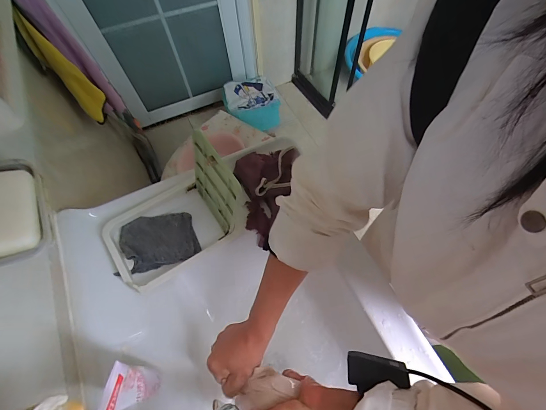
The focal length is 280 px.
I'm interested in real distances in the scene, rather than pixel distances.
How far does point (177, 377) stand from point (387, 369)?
0.318 metres

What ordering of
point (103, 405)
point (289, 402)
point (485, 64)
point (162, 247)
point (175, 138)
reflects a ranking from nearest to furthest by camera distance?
point (485, 64), point (103, 405), point (289, 402), point (162, 247), point (175, 138)

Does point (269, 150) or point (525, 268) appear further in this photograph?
point (269, 150)

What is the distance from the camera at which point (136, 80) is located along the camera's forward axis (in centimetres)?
139.7

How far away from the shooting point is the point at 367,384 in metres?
0.323

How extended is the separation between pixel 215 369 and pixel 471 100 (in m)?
0.436

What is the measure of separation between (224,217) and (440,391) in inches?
15.70

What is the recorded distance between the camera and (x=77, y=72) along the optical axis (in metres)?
0.770

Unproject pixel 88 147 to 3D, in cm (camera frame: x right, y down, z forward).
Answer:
(-74.9, -23.4, 118.7)

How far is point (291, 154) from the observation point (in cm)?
56.7

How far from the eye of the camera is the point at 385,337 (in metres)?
0.458

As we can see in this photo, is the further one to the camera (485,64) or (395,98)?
(395,98)

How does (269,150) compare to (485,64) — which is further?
(269,150)

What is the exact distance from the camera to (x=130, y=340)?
0.462 metres

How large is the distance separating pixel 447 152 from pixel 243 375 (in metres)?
0.384

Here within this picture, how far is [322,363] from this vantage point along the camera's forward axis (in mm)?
532

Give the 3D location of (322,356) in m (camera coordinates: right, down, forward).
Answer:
(0.098, 0.292, 0.537)

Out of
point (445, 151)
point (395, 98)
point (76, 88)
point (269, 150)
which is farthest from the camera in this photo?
point (76, 88)

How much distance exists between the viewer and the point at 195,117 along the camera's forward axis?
1.610 metres

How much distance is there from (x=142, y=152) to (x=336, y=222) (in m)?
1.263

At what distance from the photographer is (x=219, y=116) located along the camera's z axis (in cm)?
102.8

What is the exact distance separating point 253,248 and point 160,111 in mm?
1275

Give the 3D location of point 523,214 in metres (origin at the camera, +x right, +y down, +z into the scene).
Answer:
(0.136, 0.005, 0.142)
